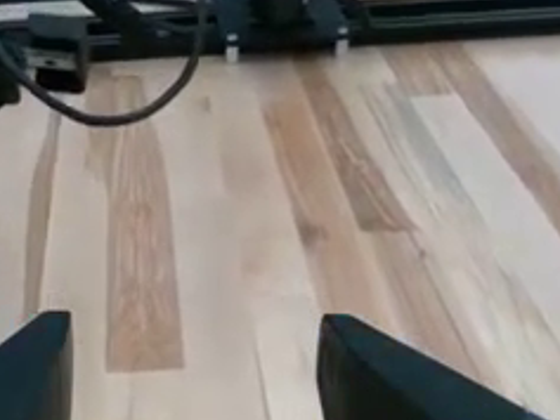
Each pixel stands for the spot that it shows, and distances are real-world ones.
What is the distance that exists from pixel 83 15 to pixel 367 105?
319 millimetres

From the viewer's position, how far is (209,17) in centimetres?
79.9

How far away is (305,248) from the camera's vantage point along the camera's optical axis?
547 millimetres

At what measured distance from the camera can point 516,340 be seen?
49.1 cm

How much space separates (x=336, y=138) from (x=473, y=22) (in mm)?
254

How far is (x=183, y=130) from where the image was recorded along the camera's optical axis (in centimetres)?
66.3

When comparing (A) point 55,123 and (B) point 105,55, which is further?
(B) point 105,55

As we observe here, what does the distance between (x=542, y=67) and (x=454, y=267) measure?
327 mm

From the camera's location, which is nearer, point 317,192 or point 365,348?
point 365,348

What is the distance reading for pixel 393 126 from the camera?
0.686m

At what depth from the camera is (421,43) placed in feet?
2.683

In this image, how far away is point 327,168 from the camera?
627mm

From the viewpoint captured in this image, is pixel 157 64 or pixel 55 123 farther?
pixel 157 64

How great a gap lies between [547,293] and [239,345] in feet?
0.655

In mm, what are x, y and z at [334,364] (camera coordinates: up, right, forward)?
(-19, 6, 99)

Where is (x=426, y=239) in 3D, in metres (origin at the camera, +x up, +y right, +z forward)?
(-0.021, 0.097, 0.563)

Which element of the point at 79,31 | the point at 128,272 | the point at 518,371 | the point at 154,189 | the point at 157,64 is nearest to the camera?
the point at 79,31

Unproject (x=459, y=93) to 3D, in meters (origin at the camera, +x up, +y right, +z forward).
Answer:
(0.105, 0.156, 0.738)

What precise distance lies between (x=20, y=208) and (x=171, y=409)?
0.224 m

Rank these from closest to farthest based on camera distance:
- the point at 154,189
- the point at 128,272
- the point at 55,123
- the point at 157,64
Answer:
the point at 128,272
the point at 154,189
the point at 55,123
the point at 157,64

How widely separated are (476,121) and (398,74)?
0.099 metres

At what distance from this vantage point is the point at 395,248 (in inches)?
21.78

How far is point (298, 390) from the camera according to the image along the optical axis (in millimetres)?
444
